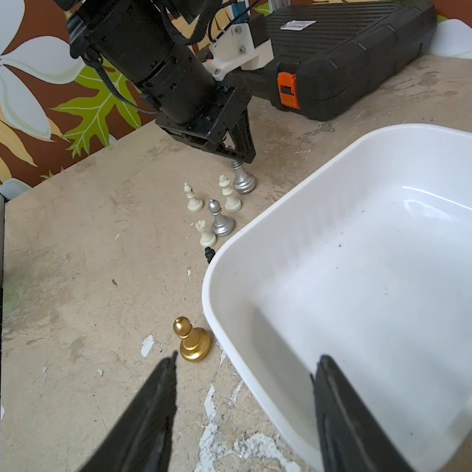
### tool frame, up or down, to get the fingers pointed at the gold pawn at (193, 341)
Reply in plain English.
To aim directly at the gold pawn at (193, 341), the end effector must shift, in its own frame, down.

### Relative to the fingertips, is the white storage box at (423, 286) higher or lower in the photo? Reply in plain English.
The white storage box at (423, 286) is higher in the photo.

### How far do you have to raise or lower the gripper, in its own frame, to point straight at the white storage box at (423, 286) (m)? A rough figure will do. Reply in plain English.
The up/down move of the end effector in its own frame that lines it up with the white storage box at (423, 286) is 0.07m down.

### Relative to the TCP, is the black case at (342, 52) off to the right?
yes

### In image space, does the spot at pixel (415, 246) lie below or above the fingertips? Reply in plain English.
The spot at pixel (415, 246) appears above the fingertips in the shot.

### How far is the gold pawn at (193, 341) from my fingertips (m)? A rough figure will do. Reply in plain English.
The gold pawn at (193, 341) is located 0.16m from the end effector's fingertips.

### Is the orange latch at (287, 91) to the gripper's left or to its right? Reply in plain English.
Relative to the gripper, the orange latch at (287, 91) is on the right.

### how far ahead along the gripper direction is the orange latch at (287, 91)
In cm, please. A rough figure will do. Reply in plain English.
Projected onto the approach axis, the distance from the fingertips to the orange latch at (287, 91) comes to 42cm.

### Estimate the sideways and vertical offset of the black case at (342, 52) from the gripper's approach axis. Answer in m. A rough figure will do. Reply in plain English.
In gripper coordinates, pointing the fingers straight at the black case at (342, 52) calls for a shift of 0.13m right and 0.07m up.

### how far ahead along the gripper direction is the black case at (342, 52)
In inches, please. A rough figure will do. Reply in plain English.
Along where the gripper points, the separation between its tips and the black case at (342, 52) is 16in.

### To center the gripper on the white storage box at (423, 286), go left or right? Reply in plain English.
From the hand's current position, the white storage box at (423, 286) is to the right.

